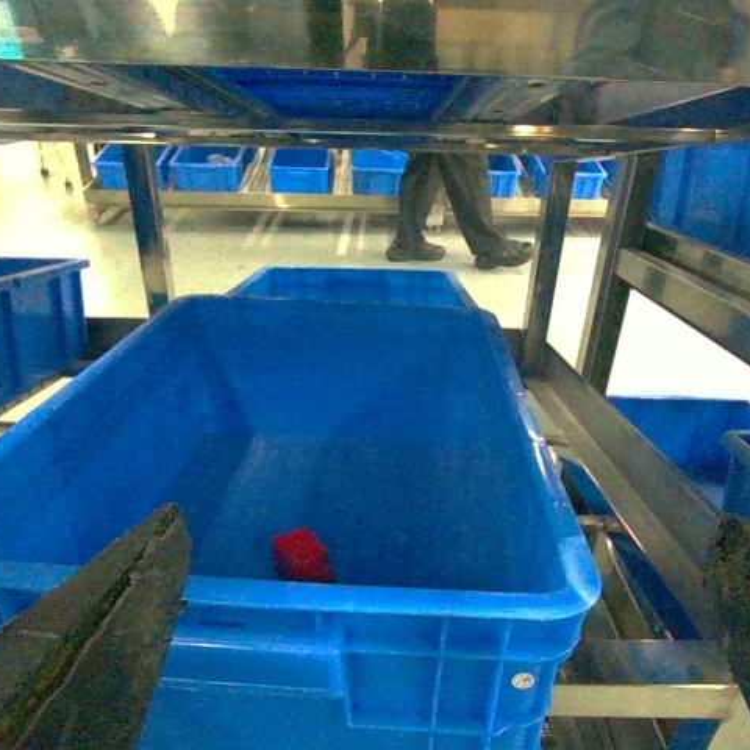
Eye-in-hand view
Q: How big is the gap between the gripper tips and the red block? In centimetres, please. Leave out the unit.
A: 40.6
